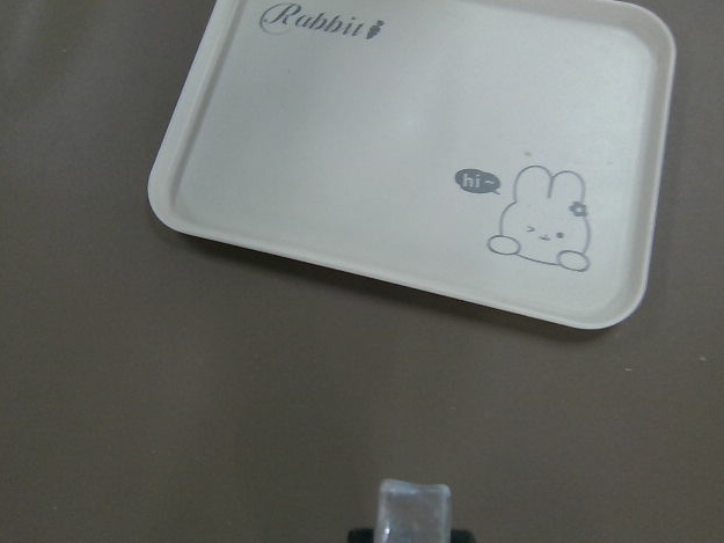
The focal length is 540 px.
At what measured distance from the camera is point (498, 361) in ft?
1.021

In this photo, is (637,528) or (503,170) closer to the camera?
(637,528)

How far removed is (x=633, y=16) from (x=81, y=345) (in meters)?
0.416

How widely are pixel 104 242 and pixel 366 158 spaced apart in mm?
180

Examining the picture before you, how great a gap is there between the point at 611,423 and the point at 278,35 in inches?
13.03

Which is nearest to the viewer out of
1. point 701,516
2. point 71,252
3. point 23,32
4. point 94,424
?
point 701,516

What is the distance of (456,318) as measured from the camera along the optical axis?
0.319 meters

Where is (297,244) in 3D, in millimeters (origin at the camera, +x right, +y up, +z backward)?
(-41, 17, -337)

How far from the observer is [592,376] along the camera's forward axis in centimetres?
30.5

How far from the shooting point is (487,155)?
34.3 cm

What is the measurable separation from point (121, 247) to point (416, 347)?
0.658ft

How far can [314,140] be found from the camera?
35.6cm

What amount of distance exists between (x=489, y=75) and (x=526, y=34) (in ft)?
0.136

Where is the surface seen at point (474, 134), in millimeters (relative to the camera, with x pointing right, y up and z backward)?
(73, 89, -348)

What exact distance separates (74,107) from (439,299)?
289 mm

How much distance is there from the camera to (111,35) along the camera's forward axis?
0.392 meters

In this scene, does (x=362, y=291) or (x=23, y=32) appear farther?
(x=23, y=32)

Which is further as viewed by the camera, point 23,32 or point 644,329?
point 23,32

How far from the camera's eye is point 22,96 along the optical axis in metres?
0.384

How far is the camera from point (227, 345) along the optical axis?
32.6 centimetres

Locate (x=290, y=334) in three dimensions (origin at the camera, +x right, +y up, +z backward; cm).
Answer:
(-4.4, -3.8, -32.5)

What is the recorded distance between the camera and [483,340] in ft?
1.033

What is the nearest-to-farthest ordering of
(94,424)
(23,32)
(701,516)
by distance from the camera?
(701,516), (94,424), (23,32)
